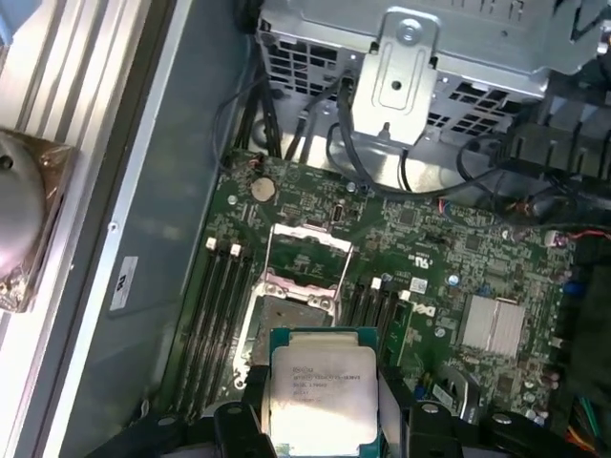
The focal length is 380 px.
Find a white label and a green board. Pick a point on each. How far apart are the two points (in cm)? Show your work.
White label: pixel (130, 261), depth ≈ 20.8 cm
Green board: pixel (406, 242), depth ≈ 31.6 cm
Gap in the image plane ≈ 18.1 cm
Depth gap = 31.6 − 20.8 = 10.8 cm
Total distance = √(gap in the image plane² + depth gap²) = √(18.1² + 10.8²) = 21.1 cm
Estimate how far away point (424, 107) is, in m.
0.241
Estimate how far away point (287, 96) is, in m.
0.342
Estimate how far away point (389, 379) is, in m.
0.138
